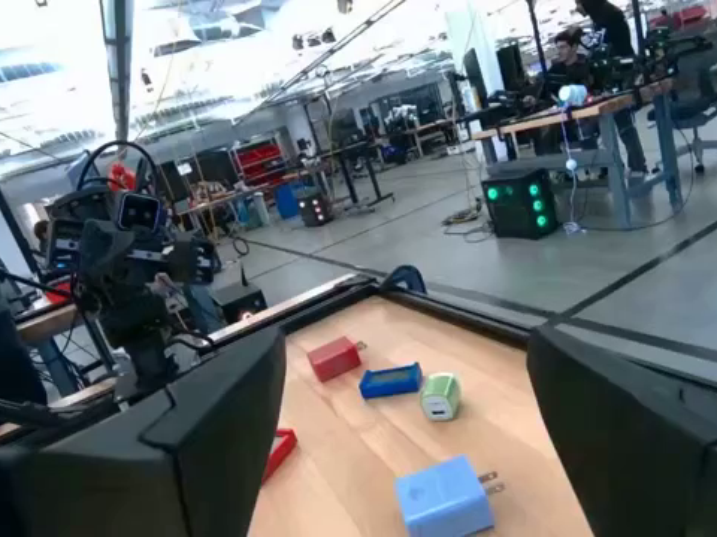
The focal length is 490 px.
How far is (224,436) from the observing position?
7.4cm

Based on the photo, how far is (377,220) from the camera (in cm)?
552.1

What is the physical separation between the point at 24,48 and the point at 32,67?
6.46 inches

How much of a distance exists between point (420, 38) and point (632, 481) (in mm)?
5726

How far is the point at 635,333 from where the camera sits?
2.015 m

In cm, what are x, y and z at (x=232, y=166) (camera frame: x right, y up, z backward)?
(-139.1, 113.4, -539.2)

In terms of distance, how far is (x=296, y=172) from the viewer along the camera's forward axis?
18.163 feet

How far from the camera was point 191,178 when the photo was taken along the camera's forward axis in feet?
17.611

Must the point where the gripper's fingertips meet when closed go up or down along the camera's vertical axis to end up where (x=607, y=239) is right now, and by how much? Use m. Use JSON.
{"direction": "up", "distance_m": 0.209}

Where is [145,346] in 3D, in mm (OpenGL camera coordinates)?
(-307, -113, -705)

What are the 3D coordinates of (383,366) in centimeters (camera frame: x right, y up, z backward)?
(3.0, -11.5, -57.4)

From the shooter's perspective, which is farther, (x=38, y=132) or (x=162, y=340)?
(x=38, y=132)

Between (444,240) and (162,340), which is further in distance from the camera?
(444,240)

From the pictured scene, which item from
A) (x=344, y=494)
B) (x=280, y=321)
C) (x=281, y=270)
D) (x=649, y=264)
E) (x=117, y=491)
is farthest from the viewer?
(x=281, y=270)

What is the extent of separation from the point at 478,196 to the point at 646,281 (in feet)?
8.886

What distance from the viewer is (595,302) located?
7.842 feet

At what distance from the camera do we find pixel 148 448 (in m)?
0.058

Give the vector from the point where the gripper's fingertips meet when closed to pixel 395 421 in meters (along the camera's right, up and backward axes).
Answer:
(0.023, -0.127, -0.350)

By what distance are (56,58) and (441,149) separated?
397.3cm

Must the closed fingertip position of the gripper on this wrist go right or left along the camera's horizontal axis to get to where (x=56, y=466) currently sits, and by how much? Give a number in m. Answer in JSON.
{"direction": "left", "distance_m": 0.037}

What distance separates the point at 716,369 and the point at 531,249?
6.078ft

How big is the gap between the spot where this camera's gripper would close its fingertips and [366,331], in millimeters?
585

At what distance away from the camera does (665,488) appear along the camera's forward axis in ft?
0.215

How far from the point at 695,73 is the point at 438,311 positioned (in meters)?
3.820

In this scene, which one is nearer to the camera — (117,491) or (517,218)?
(117,491)

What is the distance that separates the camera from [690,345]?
1.816 meters

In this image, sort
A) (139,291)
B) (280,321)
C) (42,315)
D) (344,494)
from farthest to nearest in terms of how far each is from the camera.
(42,315) → (280,321) → (139,291) → (344,494)
